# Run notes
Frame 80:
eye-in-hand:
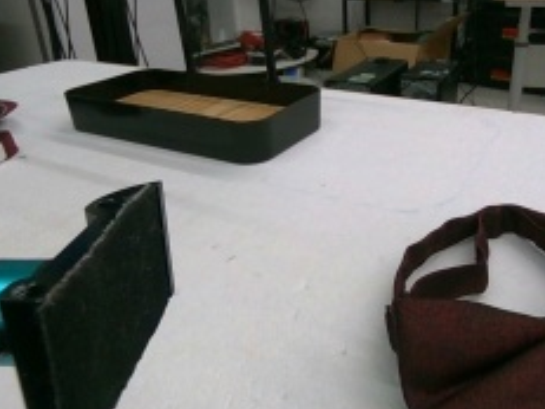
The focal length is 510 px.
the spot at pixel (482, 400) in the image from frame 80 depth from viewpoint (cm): 14.5
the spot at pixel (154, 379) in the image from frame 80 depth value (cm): 18.4
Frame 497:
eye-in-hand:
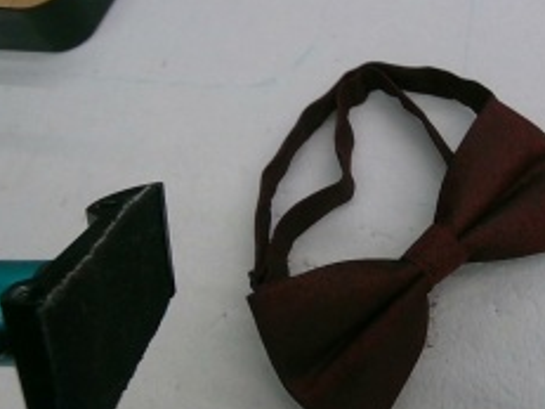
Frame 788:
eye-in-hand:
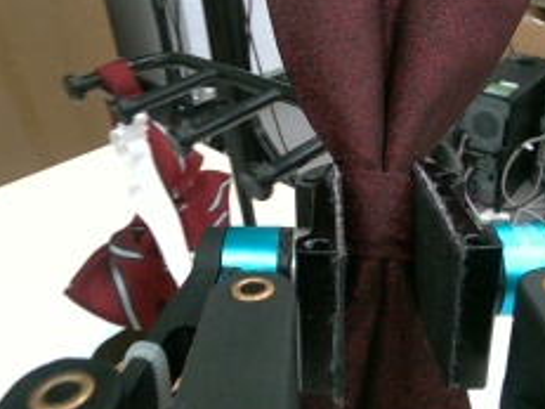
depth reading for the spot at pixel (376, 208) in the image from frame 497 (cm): 19.6
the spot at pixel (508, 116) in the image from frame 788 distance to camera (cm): 133.5
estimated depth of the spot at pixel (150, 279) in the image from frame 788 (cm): 29.9
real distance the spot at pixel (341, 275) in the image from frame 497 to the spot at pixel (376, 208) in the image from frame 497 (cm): 4.6
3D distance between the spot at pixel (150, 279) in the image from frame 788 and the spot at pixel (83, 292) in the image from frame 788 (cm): 3.5
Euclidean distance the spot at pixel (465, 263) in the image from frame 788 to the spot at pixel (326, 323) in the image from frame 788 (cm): 2.3
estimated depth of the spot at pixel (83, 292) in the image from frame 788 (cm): 28.1
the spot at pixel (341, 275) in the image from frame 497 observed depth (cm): 15.9
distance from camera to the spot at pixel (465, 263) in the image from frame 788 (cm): 7.3
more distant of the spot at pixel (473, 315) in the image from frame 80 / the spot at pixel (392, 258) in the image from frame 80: spot at pixel (392, 258) in the image from frame 80
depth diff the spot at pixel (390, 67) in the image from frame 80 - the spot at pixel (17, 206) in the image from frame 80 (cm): 146.5
